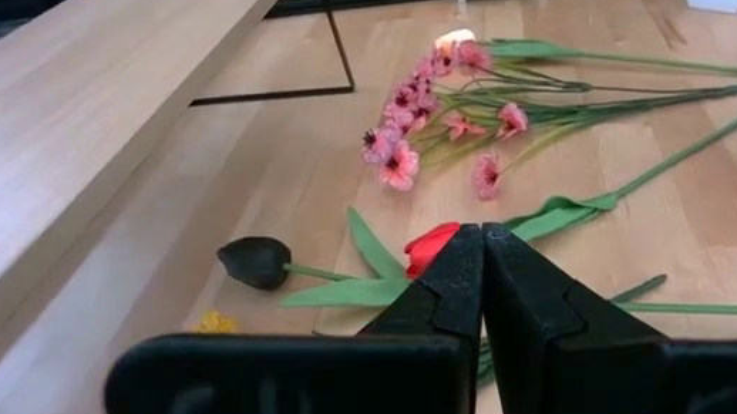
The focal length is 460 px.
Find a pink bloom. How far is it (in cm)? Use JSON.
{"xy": [401, 165], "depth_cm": 33.9}
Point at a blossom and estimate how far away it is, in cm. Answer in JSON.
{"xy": [487, 174], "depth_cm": 34.5}
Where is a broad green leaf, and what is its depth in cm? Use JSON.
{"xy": [383, 262], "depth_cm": 30.4}
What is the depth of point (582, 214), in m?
0.306
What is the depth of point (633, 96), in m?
0.404
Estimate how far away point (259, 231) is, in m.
0.352
